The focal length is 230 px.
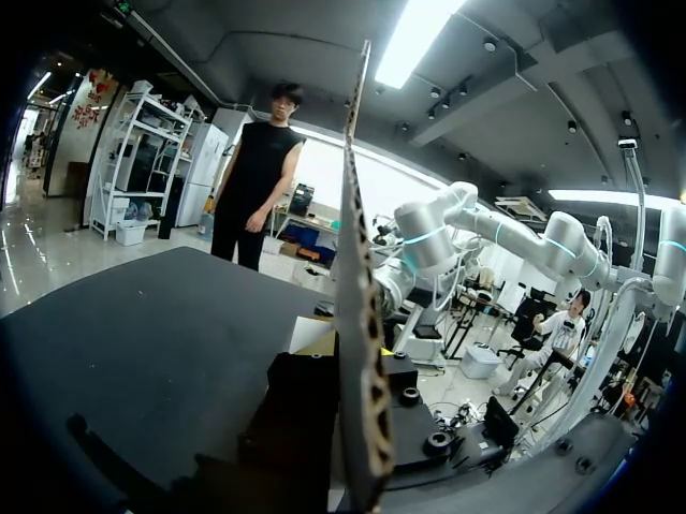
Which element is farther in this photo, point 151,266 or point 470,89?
point 470,89

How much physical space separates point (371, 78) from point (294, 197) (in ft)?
8.73

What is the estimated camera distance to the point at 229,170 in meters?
1.11

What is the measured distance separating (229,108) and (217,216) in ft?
14.33

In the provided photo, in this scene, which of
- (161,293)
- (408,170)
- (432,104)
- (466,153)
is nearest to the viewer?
(161,293)

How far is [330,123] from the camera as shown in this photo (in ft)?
13.46

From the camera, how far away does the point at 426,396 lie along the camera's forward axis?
1.42 m

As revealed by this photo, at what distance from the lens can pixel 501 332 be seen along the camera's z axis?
3817mm

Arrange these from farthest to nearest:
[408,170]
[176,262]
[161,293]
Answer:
[408,170]
[176,262]
[161,293]

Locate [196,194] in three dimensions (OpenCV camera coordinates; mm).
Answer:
(-2652, -1111, 3387)

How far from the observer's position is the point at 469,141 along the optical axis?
11.261 feet

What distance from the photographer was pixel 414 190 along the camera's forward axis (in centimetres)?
487.7

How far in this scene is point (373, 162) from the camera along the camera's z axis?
15.486ft

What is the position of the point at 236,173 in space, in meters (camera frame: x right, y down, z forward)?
(-0.586, -0.457, 1.090)

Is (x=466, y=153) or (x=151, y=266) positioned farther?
(x=466, y=153)

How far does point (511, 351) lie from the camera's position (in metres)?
2.48

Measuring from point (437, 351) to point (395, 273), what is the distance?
5.607ft

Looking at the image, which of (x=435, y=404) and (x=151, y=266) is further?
(x=435, y=404)

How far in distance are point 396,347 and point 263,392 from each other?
1530mm

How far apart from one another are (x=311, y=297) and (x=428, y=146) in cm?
485.0

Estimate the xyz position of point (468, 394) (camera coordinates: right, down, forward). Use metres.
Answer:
(1.092, 1.214, 1.491)

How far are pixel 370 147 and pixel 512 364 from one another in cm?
461.8

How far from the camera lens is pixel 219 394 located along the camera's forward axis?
0.22 meters
